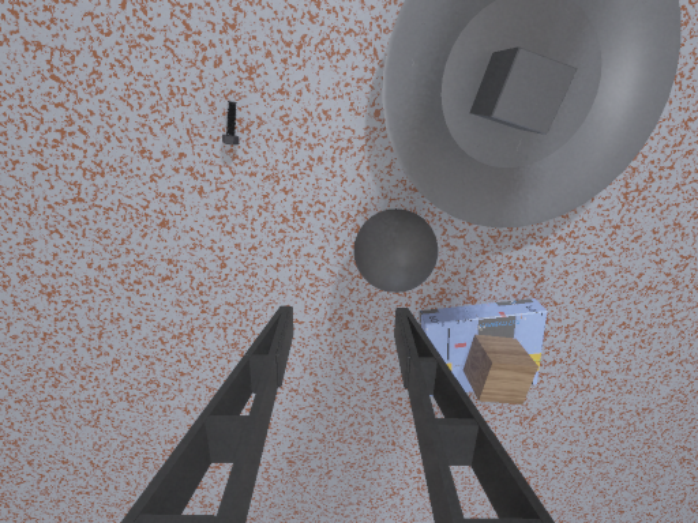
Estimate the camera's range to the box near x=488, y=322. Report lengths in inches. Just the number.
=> 12.0
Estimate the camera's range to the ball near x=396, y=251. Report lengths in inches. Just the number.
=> 9.4
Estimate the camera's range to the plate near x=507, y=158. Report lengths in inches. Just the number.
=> 10.7
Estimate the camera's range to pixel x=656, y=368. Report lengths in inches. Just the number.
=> 14.3
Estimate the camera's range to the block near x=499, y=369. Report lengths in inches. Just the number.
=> 11.0
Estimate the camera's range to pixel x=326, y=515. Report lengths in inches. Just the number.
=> 16.3
